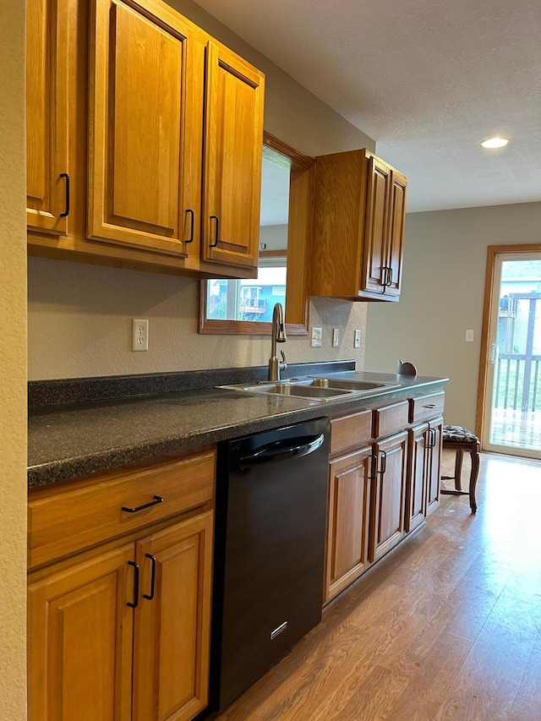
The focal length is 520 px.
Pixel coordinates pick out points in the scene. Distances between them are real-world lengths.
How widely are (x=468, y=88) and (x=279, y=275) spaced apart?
355cm

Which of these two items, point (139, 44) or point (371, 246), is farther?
point (371, 246)

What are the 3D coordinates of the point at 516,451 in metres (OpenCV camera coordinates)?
(2.47, 0.92, 5.21)

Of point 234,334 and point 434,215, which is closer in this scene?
point 234,334

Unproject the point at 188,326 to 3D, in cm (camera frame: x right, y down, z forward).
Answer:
(-34, -14, 219)

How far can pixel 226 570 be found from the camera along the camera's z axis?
4.74 feet

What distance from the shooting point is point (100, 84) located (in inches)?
54.5

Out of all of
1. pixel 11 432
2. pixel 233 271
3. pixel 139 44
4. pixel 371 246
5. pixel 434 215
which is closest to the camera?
pixel 11 432

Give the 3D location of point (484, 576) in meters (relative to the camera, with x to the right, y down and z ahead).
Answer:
(1.06, 1.07, 2.57)

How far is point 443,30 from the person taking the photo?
2223 millimetres

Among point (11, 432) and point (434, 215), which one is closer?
point (11, 432)

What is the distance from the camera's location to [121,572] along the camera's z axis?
116cm

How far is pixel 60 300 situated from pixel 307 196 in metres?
1.74

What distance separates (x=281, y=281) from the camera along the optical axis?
6105 millimetres

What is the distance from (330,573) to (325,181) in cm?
207

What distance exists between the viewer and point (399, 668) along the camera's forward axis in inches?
72.7

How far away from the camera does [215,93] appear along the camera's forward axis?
177 centimetres

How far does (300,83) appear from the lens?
278 cm

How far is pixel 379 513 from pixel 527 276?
369 cm

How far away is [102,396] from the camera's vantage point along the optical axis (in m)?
1.79

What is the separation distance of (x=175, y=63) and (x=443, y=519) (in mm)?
2993

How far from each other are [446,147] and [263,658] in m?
3.44

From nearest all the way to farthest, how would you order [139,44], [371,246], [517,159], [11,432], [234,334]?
[11,432] < [139,44] < [234,334] < [371,246] < [517,159]
